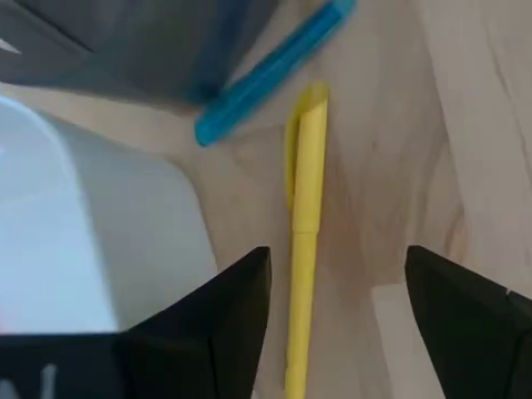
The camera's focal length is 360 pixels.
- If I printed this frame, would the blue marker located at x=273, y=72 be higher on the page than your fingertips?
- Yes
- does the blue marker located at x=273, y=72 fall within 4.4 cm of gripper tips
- No
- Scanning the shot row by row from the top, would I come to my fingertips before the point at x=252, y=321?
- Yes
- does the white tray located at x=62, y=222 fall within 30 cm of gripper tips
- Yes
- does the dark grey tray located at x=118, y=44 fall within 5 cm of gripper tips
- No
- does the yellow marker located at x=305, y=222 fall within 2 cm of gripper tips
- No
